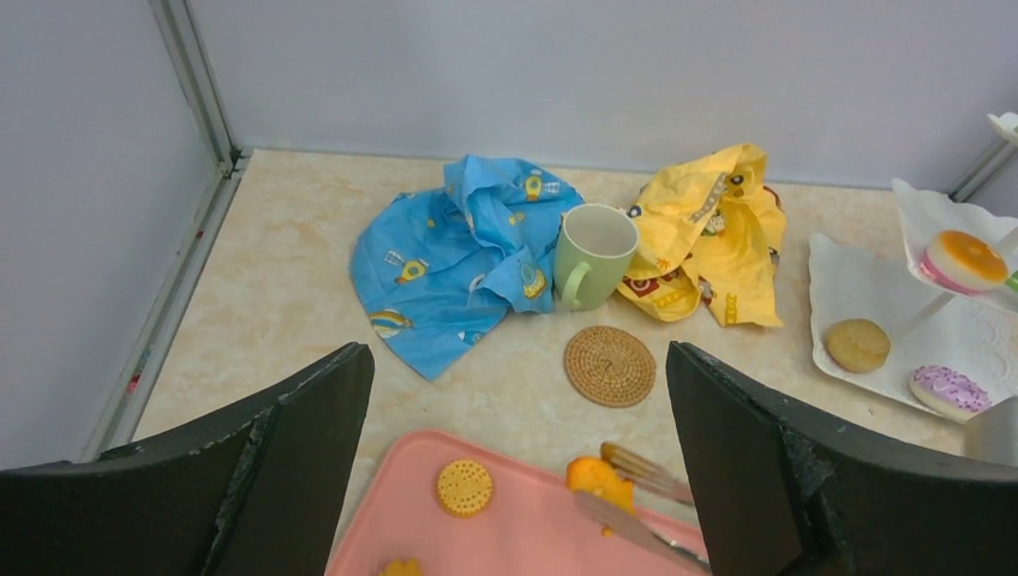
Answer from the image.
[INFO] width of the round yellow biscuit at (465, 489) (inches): 2
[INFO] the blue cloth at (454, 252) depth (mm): 607
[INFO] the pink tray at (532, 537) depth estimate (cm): 43
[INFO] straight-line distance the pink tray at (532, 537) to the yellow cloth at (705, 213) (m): 0.41
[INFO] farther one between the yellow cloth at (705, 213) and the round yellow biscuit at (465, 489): yellow cloth
